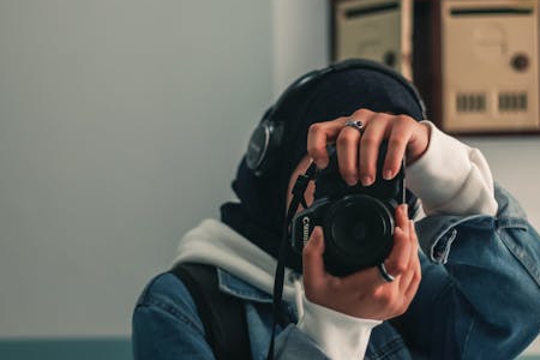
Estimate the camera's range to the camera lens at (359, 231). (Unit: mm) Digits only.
1157

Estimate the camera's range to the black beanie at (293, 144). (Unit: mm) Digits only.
1381

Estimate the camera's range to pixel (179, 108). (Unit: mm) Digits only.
1908

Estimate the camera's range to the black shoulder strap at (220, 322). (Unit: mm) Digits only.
1298

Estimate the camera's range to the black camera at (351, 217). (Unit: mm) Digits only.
1162

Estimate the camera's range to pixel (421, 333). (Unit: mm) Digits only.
1408

